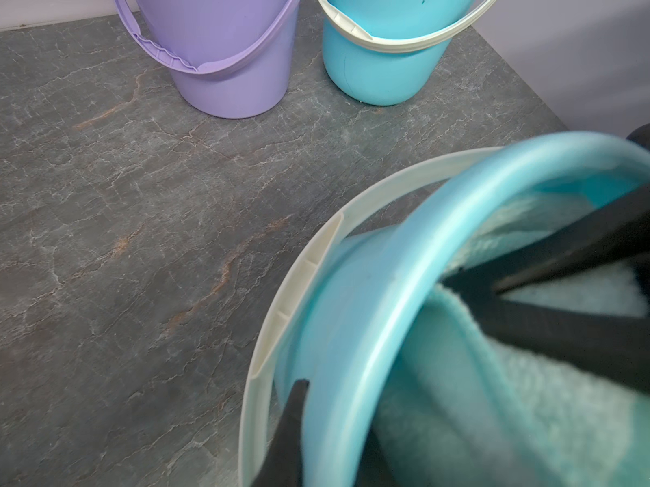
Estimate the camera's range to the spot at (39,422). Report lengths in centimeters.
Around 22.3 centimeters
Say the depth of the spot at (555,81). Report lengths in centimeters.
Around 49.8 centimeters
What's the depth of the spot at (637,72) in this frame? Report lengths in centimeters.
Around 43.1 centimeters
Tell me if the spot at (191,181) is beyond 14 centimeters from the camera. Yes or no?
Yes
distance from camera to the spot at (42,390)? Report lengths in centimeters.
Around 23.1 centimeters
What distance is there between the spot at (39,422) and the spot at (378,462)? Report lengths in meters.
Around 0.310 meters
